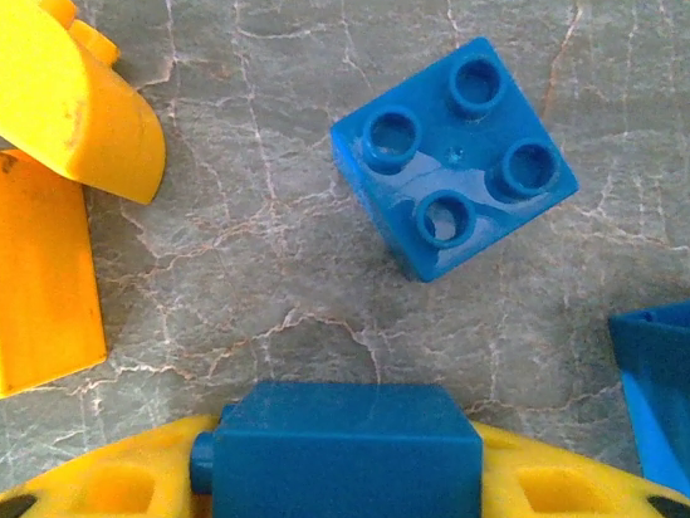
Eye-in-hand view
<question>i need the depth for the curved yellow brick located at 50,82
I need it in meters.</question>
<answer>0.07</answer>
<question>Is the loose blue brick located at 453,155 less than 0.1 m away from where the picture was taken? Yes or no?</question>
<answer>yes</answer>
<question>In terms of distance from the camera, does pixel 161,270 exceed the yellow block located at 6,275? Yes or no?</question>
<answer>yes</answer>
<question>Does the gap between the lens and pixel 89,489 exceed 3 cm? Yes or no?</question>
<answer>yes</answer>
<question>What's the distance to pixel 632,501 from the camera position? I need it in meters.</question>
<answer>0.06</answer>
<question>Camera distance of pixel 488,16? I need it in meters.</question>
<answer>0.10</answer>
